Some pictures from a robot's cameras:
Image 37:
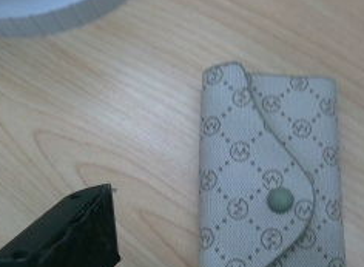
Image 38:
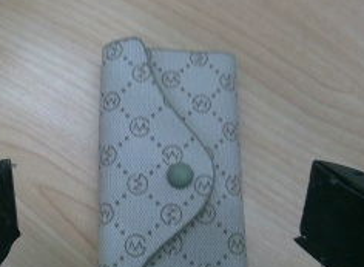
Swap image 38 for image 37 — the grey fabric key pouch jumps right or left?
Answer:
right
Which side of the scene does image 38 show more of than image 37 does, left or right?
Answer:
right
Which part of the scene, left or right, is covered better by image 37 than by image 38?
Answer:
left
